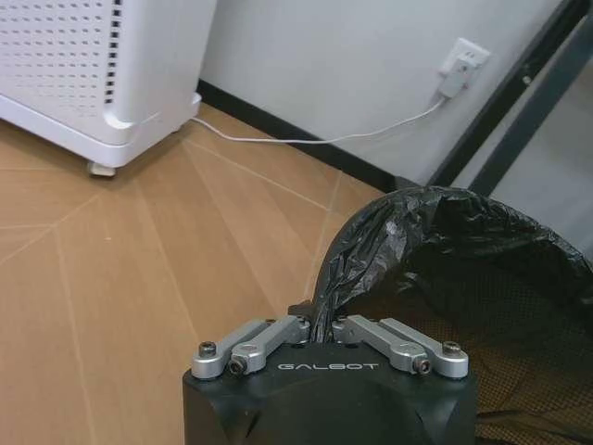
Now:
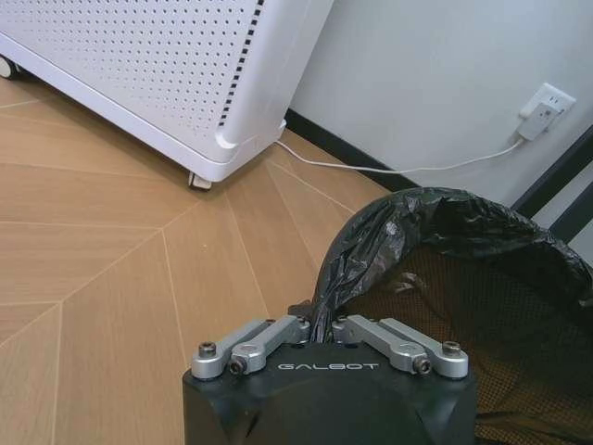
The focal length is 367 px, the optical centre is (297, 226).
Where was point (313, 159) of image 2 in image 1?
[238, 136]
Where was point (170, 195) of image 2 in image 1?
[65, 187]
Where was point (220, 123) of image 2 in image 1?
[107, 101]
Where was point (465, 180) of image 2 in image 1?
[394, 144]
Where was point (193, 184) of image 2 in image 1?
[91, 171]
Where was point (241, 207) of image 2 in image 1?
[153, 193]
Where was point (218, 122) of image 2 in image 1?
[103, 100]
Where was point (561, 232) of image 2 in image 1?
[483, 186]
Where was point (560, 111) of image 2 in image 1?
[476, 66]
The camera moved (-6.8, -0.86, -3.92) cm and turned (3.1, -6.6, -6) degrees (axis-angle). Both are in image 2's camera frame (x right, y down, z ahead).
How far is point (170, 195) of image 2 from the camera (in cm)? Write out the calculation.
Same point in image 1: (65, 187)
Lens distortion: small
With the camera's turn undone = (65, 187) rotated by (-3.1, 6.6, 6) degrees = (125, 188)
Shift in x = 125 - 170 = -45 px
Pixels from centre = 125 - 297 = -172 px
Depth = (focal length · move right - pixels from centre · move ahead) / shift = (367 · (-6.8) - (-172) · (-3.92)) / (-45) = (-2495.6 - 674.24) / (-45) = -3169.84 / (-45) = 70.4 cm
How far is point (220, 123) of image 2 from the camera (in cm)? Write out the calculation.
Same point in image 1: (107, 101)
Lens distortion: small
With the camera's turn undone = (107, 101) rotated by (-3.1, 6.6, 6) degrees = (172, 112)
Shift in x = 172 - 220 = -48 px
Pixels from centre = 172 - 297 = -125 px
Depth = (focal length · move right - pixels from centre · move ahead) / shift = (367 · (-6.8) - (-125) · (-3.92)) / (-48) = (-2495.6 - 490) / (-48) = -2985.6 / (-48) = 62.2 cm
